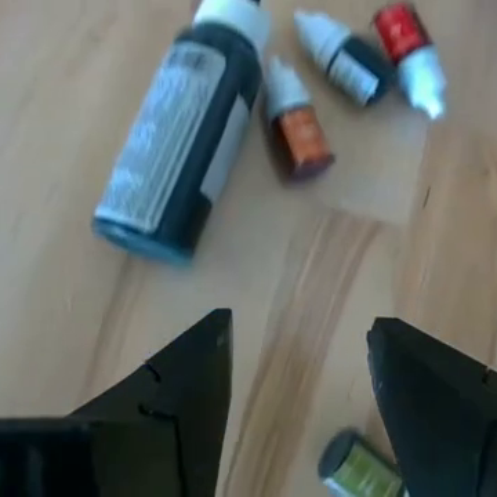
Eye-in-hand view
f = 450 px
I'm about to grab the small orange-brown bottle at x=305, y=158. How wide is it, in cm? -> 1.8 centimeters.
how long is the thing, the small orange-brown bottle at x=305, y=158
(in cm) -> 4.7 centimeters.
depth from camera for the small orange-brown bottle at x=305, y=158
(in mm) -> 173 millimeters.
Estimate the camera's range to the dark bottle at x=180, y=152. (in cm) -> 14.9 centimeters.
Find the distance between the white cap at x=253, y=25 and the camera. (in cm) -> 16.6 centimeters.
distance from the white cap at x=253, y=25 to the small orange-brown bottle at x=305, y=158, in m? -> 0.053 meters.
